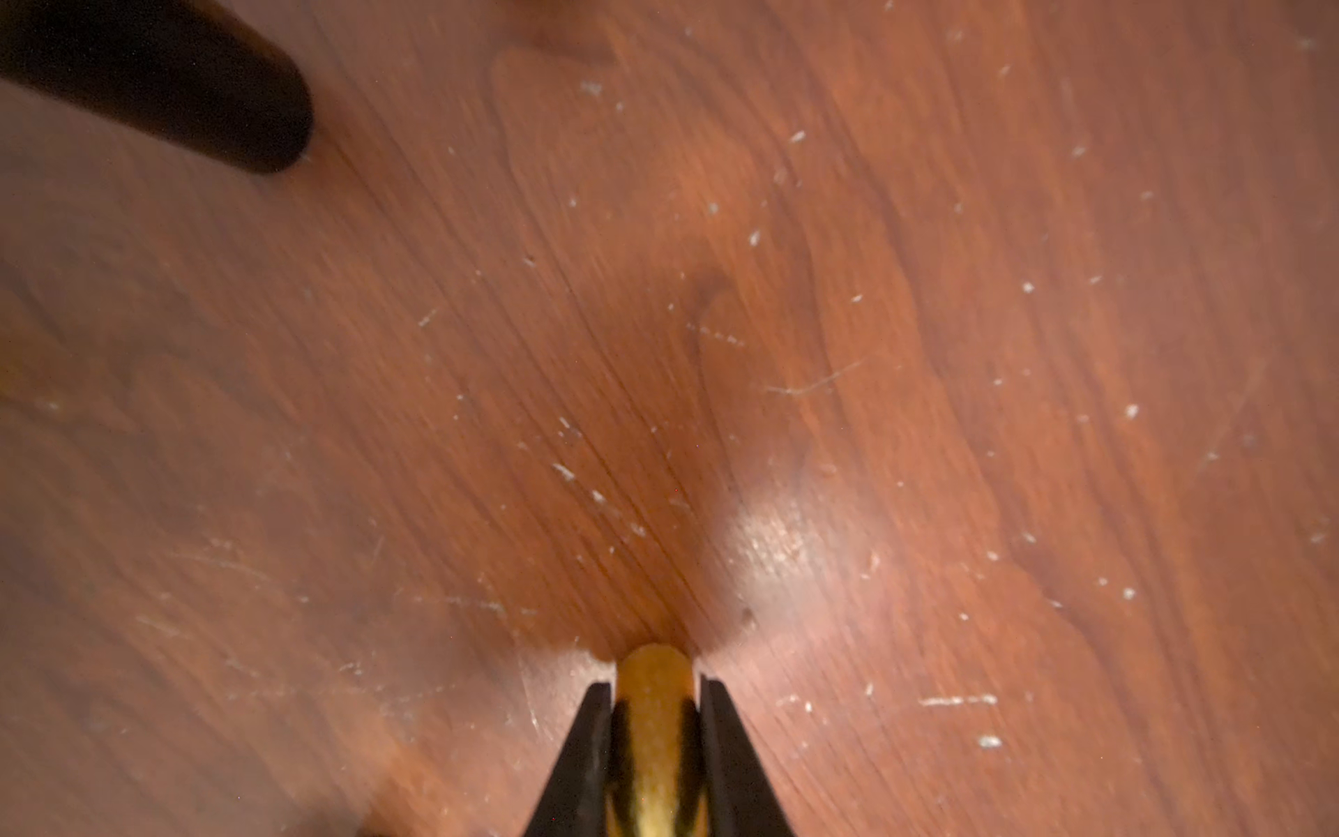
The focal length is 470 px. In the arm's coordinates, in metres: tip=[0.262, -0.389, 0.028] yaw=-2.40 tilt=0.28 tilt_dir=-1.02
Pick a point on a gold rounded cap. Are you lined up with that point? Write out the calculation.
Gold rounded cap: pixel (656, 674)
Going straight down, the gripper lands at: (659, 696)
Offset right in the picture ≈ -0.001 m
Offset up in the picture ≈ 0.006 m
Picture right, in the arm's axes = (cos(yaw), sin(yaw)) = (cos(-2.40), sin(-2.40)) = (-0.737, -0.675)
Picture up, in the arm's axes = (-sin(yaw), cos(yaw)) = (0.675, -0.737)
Move = offset right * picture right + offset up * picture up = -0.001 * (-0.737, -0.675) + 0.006 * (0.675, -0.737) = (0.005, -0.004) m
Target = tip + move = (0.262, -0.389) + (0.005, -0.004) = (0.267, -0.393) m
Length of the move = sqrt(0.005^2 + (-0.004)^2) = 0.006 m
Lined up (within 0.02 m)? 0.006 < 0.02, so yes
